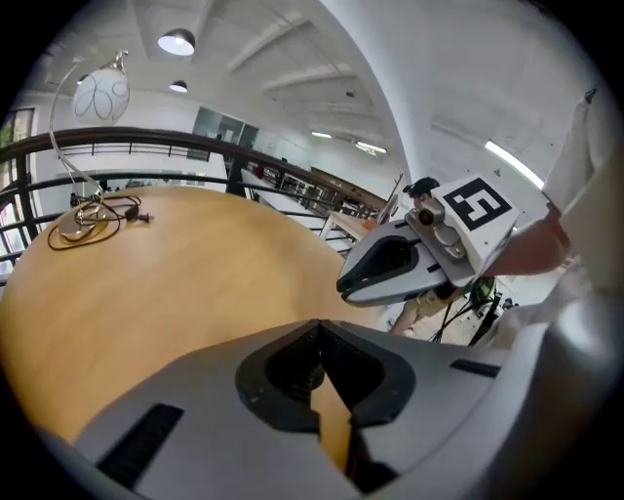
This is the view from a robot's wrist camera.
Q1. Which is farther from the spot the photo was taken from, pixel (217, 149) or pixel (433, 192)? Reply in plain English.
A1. Of pixel (217, 149) and pixel (433, 192), the more distant from the viewpoint is pixel (217, 149).

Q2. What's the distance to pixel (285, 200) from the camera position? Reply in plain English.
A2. The distance from the camera to pixel (285, 200) is 414.3 centimetres.

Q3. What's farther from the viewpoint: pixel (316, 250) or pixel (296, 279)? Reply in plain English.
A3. Of the two, pixel (316, 250) and pixel (296, 279), the farther is pixel (316, 250).

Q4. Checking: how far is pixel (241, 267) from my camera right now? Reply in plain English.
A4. The distance between the lens and pixel (241, 267) is 31.8 centimetres.

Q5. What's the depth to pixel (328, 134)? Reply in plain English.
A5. By my estimate, pixel (328, 134) is 499.8 centimetres from the camera.

